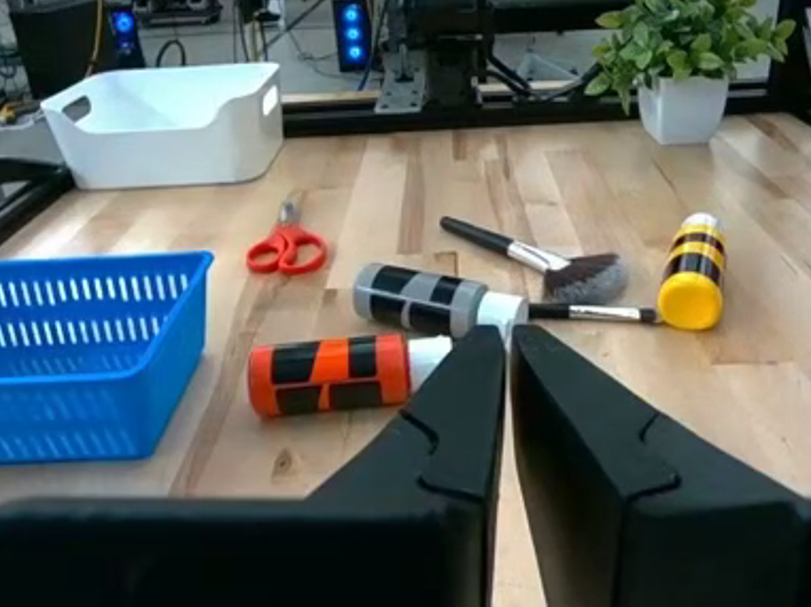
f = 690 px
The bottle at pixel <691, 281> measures 3.1 centimetres across.
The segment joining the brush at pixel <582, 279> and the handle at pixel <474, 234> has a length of 10.3 centimetres.
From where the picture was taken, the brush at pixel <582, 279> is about 41.7 centimetres away.
